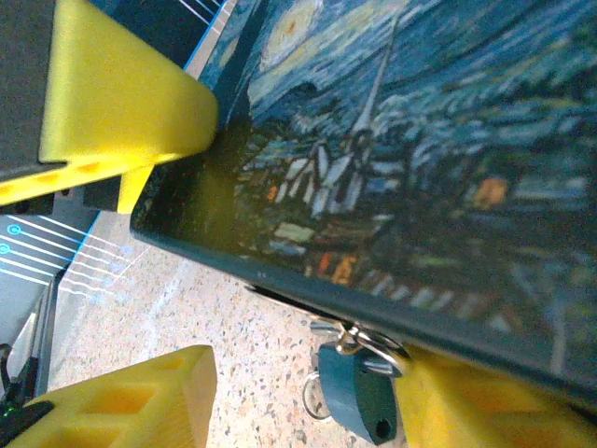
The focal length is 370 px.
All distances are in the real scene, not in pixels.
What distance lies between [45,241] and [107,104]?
0.672 m

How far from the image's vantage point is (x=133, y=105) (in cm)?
8.0

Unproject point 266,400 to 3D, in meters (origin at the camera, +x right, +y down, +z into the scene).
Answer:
(-0.014, 0.070, 0.147)

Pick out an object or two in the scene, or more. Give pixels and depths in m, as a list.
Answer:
- padlock [357,402]: 0.095 m

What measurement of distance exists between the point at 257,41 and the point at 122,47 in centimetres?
3.7

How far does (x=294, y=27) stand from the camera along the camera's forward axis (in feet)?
0.277

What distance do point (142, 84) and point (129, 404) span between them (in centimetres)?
6.8

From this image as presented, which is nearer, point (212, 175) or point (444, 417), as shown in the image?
point (444, 417)

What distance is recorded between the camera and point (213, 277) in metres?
0.222

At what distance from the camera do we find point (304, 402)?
0.133 m

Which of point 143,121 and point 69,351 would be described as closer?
point 143,121

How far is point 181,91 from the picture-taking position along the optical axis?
87 mm

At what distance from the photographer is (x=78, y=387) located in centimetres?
7.0

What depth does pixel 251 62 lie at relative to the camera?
0.319 ft

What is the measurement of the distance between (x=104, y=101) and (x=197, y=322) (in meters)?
0.162

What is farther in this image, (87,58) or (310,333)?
(310,333)

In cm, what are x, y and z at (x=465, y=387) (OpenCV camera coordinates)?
(3.2, 3.1, 7.0)

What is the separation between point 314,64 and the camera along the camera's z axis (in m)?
0.067
